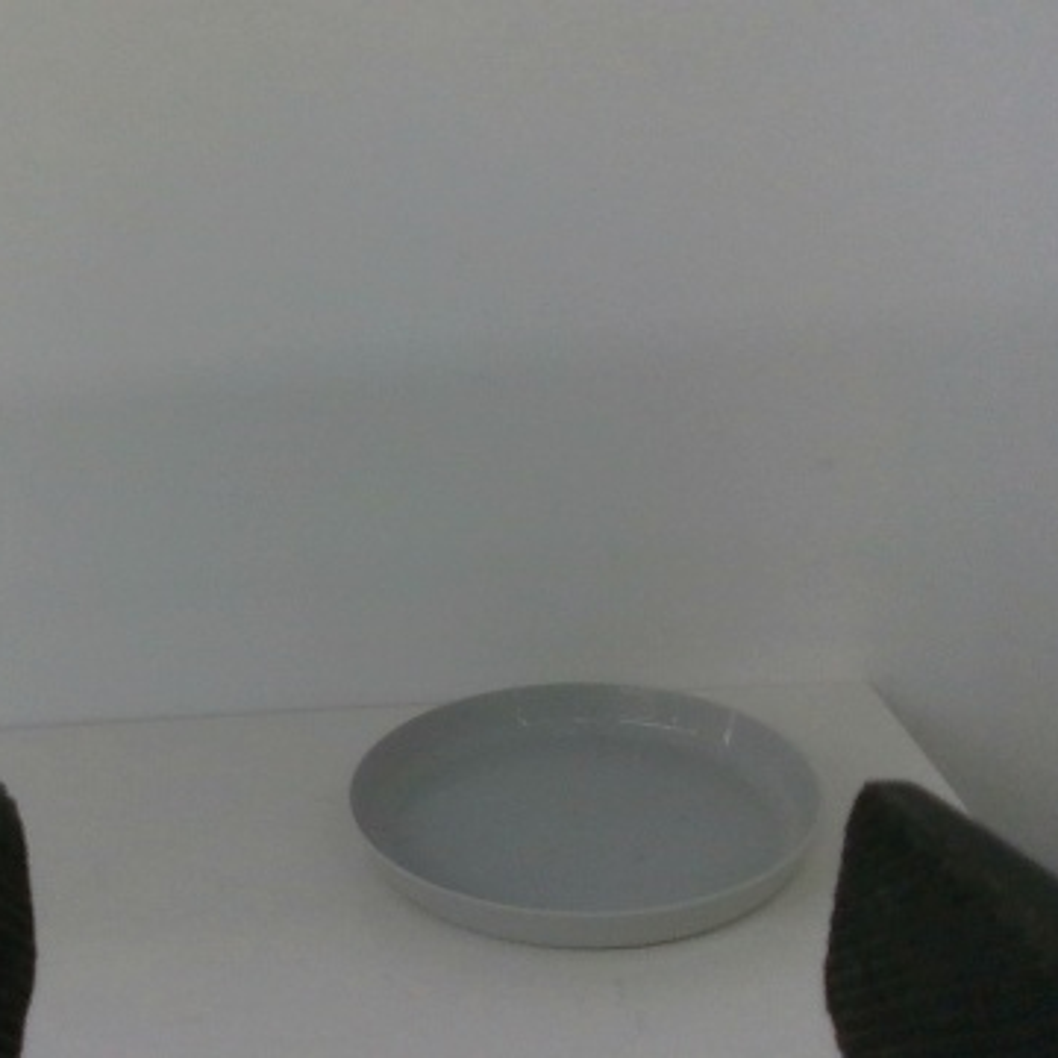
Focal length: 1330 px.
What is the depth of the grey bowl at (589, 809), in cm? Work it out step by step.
Actual span ≈ 18.8 cm
Opposite edges: (351, 815), (818, 815)
Apparent span = 818 - 351 = 467 px
Depth = focal length × actual span / apparent span = 1330 × 18.8 / 467 = 53.5 cm
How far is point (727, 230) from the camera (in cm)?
59.4
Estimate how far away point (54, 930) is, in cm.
49.9
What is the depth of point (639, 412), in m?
0.620
